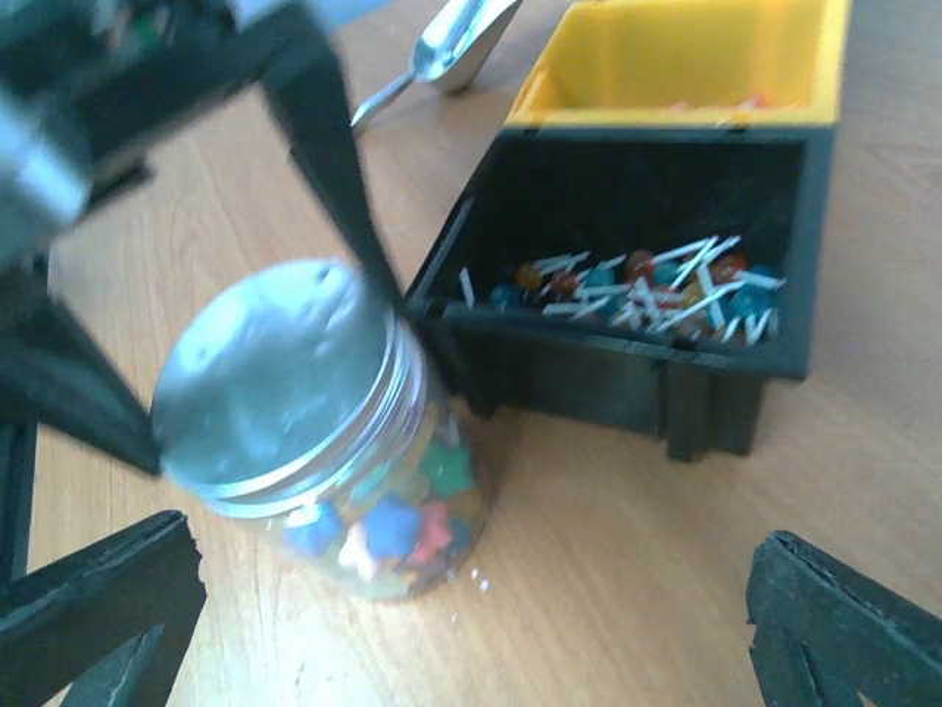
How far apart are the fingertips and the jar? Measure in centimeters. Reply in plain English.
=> Around 8.3 cm to the jar.
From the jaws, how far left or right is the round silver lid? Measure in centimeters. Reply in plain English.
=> Estimate: 6.2 cm left.
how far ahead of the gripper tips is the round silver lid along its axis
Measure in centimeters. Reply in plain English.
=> 7.6 cm along the approach axis.
